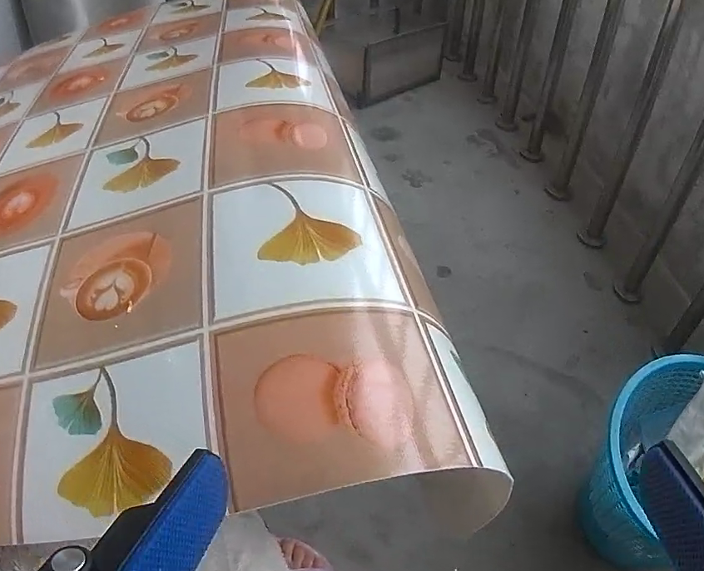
Is it the case that the surface at (676,19) lies farther from the camera than the surface at (147,220)?
yes

Which object lies further away from the lens, the surface at (313,194) or the surface at (102,316)?
the surface at (313,194)

Tell me the distance from the viewpoint to the surface at (430,37). Measure in cm.
131 cm

